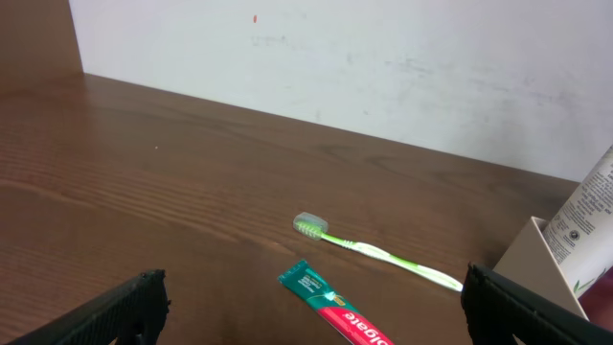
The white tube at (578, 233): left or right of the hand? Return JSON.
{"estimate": "right"}
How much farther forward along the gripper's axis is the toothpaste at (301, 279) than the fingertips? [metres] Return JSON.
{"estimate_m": 0.146}
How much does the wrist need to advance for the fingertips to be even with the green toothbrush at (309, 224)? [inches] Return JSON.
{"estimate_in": 8.7}
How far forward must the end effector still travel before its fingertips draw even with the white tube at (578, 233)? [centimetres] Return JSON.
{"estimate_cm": 12.6}
